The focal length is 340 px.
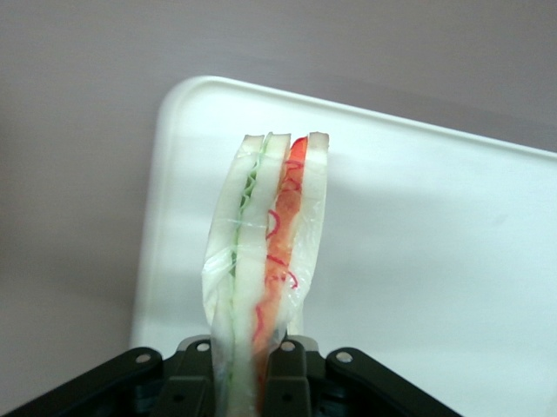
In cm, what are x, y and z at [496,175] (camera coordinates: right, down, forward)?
(16.1, -2.8, 25.0)

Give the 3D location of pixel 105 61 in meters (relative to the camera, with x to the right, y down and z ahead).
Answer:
(-0.121, -0.105, 0.232)

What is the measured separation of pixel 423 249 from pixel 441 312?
57 mm

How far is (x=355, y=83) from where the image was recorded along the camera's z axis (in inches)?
9.33

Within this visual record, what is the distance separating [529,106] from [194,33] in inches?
9.55

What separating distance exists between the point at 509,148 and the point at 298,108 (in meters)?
0.159

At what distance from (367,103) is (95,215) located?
21.9 centimetres

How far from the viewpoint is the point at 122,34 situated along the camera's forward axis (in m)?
0.229

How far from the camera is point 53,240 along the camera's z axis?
0.260m

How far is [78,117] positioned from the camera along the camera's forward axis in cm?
24.0

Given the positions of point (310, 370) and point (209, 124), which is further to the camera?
point (209, 124)

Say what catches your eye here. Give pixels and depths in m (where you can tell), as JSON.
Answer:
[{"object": "clear-wrapped sandwich", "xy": [265, 252]}, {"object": "tray", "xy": [435, 261], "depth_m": 0.264}]

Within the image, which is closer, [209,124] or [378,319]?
[209,124]

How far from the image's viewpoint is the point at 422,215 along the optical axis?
256 millimetres

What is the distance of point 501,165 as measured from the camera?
0.817ft

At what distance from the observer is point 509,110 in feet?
0.793

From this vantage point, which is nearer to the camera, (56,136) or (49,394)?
(49,394)

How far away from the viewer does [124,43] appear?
23.0cm
